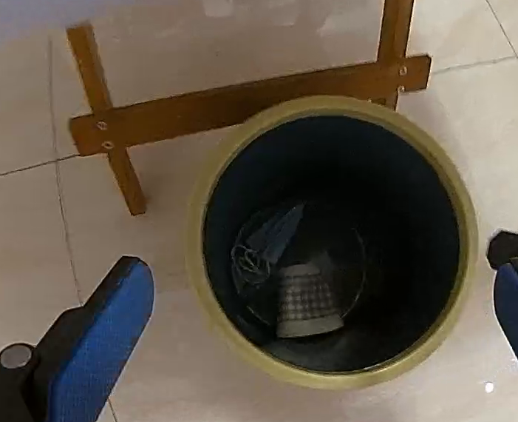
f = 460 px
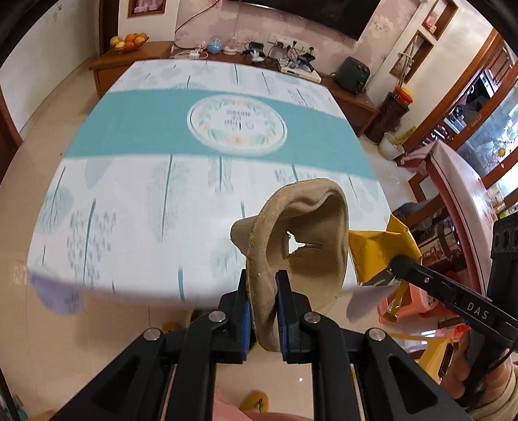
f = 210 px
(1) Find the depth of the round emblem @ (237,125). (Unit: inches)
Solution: 15.4
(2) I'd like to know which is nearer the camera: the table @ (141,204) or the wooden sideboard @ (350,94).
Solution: table
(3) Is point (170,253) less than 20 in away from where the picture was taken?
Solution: Yes.
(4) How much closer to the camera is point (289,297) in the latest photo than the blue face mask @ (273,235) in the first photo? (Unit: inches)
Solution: 17.9
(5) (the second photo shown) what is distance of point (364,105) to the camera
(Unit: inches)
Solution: 58.5
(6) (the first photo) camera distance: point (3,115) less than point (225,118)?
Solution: No.
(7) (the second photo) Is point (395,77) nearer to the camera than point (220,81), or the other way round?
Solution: point (220,81)
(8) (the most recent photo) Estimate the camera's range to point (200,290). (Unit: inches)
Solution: 9.1
